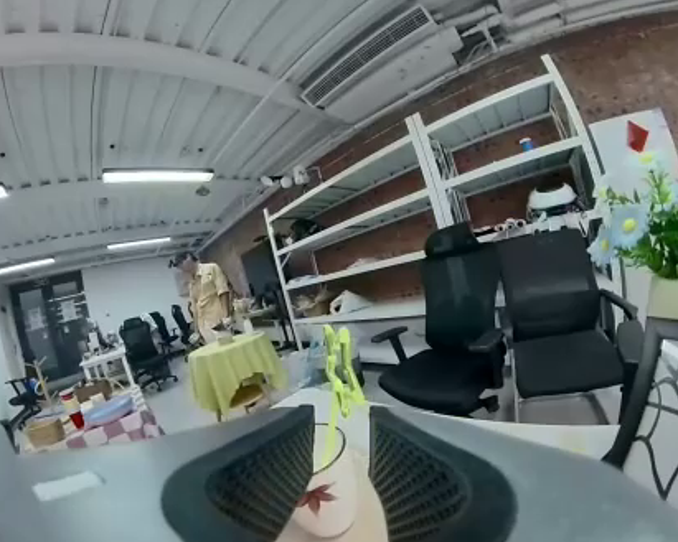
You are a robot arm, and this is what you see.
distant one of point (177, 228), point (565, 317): point (177, 228)
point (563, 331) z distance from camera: 3.2 ft
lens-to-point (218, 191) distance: 13.0 ft
